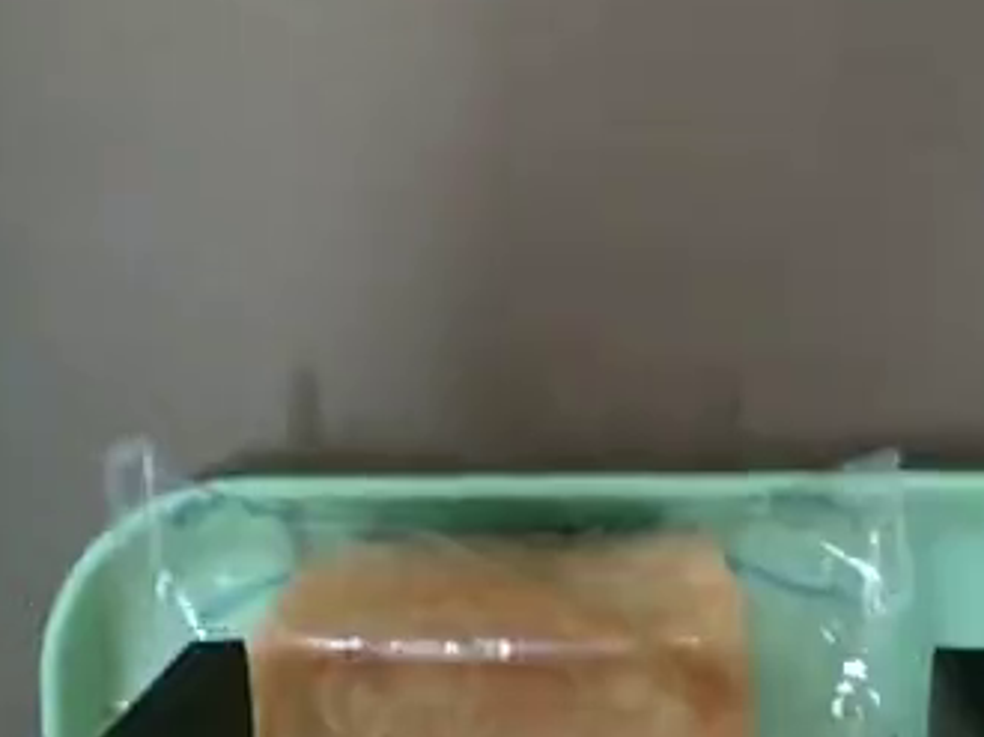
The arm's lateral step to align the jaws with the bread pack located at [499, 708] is 14 millimetres to the left.
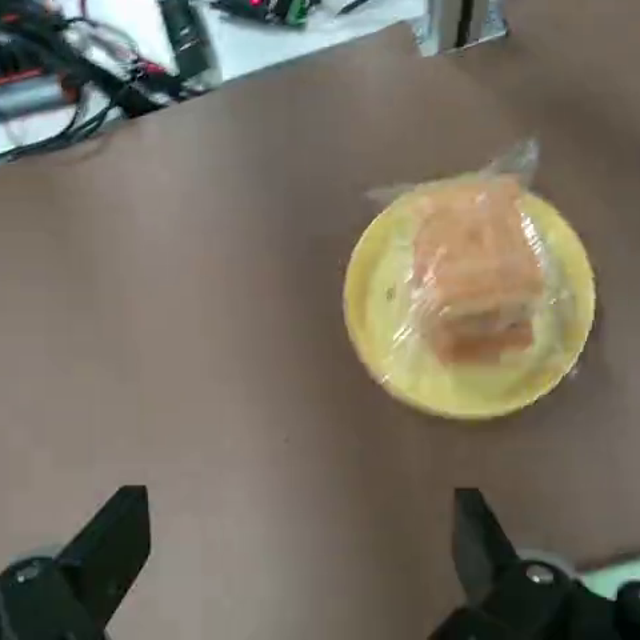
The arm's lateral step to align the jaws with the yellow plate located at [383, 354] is 44 millimetres to the right.
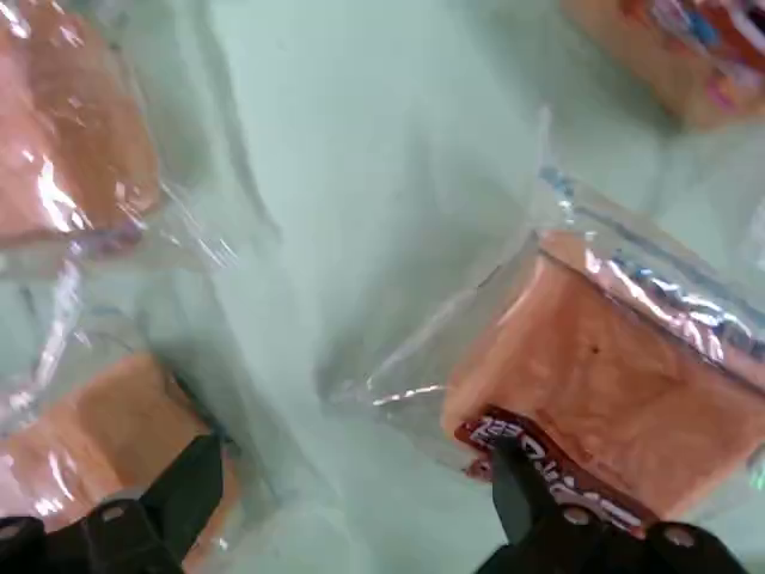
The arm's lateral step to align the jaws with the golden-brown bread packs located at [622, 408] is 72 millimetres to the right.
